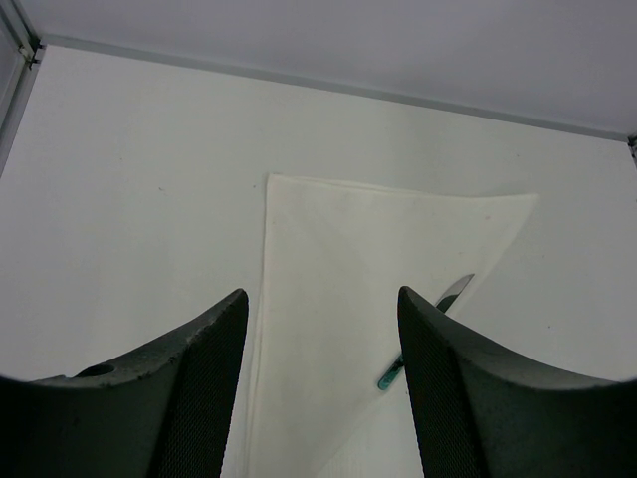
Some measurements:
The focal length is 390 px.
Q1. Estimate, in the real 3D scene, the distance from pixel 254,64 to pixel 499,303. Measure in millimeters.
A1. 561 mm

Q2. Given pixel 429,92 and pixel 499,303, return the one farther from the camera.
A2. Pixel 429,92

Q3. Can you tell how far pixel 254,64 is from the camera? Measure in millimeters.
A3. 658 mm

Q4. How far apart, point to point, are pixel 361,427 and pixel 18,255? Measure in millimeters.
A4. 476 mm

